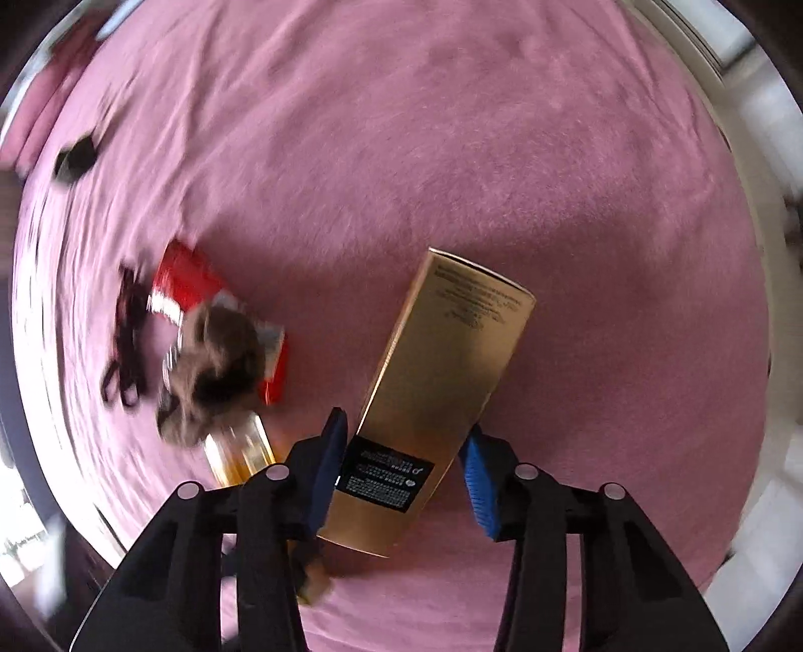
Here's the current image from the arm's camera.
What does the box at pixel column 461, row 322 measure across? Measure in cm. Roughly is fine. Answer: 4 cm
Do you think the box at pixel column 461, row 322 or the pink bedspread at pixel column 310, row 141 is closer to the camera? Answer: the box
